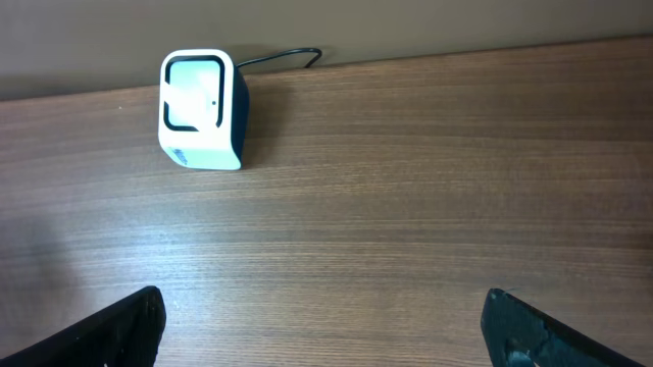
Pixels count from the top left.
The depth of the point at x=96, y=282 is 39.6 centimeters.
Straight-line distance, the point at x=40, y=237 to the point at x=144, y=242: 15.0 centimeters.
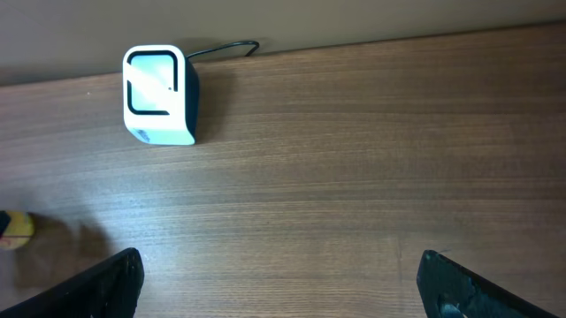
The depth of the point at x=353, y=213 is 38.3 centimeters.
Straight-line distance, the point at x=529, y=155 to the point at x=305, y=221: 31.0 centimeters.
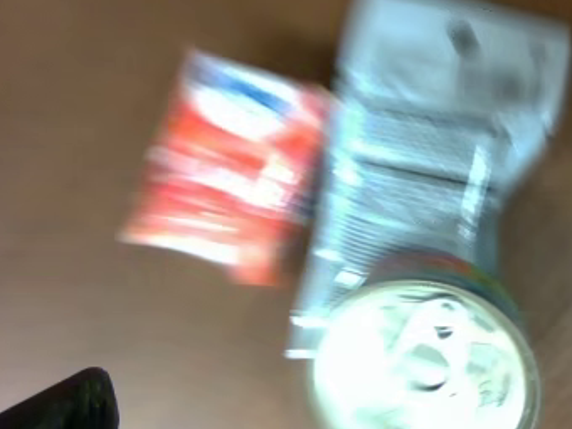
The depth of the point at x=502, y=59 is 20.5 centimeters.
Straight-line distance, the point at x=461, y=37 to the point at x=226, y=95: 9.6 centimeters.
